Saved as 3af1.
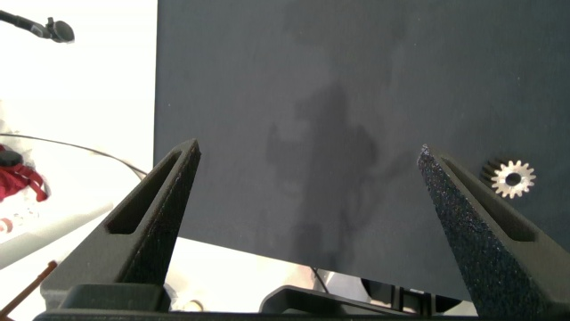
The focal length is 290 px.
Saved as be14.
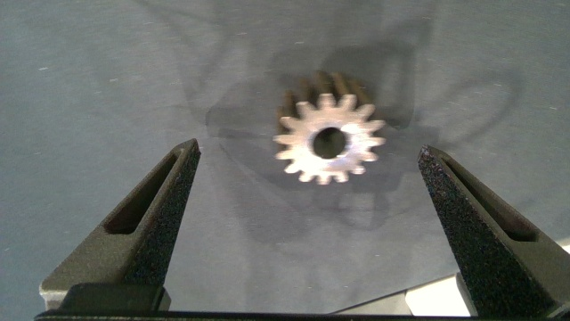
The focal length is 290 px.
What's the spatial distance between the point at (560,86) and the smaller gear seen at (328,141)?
11.0 cm
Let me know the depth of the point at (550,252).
7.2 cm
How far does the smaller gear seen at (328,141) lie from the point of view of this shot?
12.1 cm
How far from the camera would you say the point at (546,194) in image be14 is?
17.0 cm
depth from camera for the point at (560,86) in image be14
13.0 cm
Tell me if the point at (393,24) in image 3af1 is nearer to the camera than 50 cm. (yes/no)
yes
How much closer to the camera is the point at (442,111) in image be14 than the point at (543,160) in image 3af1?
18.5 cm
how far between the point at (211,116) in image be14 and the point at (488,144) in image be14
14.0 cm
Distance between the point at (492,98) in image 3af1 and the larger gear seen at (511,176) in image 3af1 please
8.9 cm
